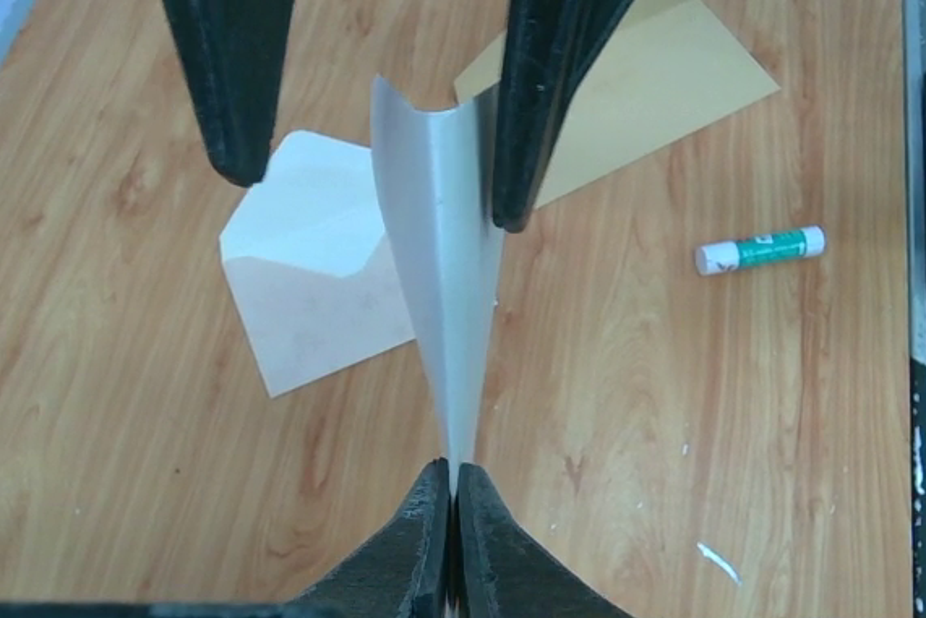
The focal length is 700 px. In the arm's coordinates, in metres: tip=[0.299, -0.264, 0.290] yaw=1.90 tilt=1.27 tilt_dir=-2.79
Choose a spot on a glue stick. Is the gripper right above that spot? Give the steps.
Glue stick: pixel (779, 247)
Spot straight below the gripper: (489, 603)
Gap right in the image ≈ 0.193 m
Gap up in the image ≈ 0.226 m
Image right, in the arm's axes = (cos(yaw), sin(yaw)) = (cos(1.90), sin(1.90)) = (-0.323, 0.946)
Image up, in the arm's axes = (-sin(yaw), cos(yaw)) = (-0.946, -0.323)
Move = gap right · image right + gap up · image up = 0.193 · (-0.323, 0.946) + 0.226 · (-0.946, -0.323) = (-0.276, 0.110) m
Target = tip + move = (0.299, -0.264) + (-0.276, 0.110) = (0.023, -0.154) m
Distance to move = √((-0.276)² + 0.110²) = 0.297 m
Lined up (within 0.02 m)? 0.297 ≥ 0.02, so no
